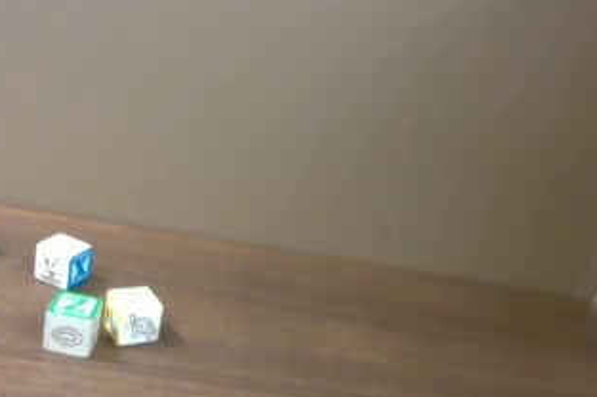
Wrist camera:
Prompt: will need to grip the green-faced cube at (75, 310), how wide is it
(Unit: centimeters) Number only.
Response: 3.2

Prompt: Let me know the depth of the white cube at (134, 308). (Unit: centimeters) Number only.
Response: 42.8

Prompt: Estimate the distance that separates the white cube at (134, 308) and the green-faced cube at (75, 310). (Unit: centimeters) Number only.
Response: 4.0

